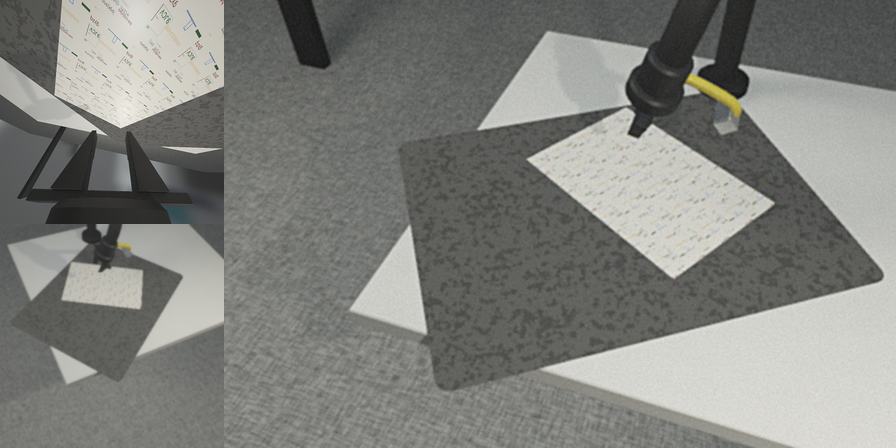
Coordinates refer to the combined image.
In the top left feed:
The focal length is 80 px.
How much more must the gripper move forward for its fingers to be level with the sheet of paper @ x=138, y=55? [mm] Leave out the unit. 62
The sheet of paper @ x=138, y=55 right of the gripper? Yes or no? yes
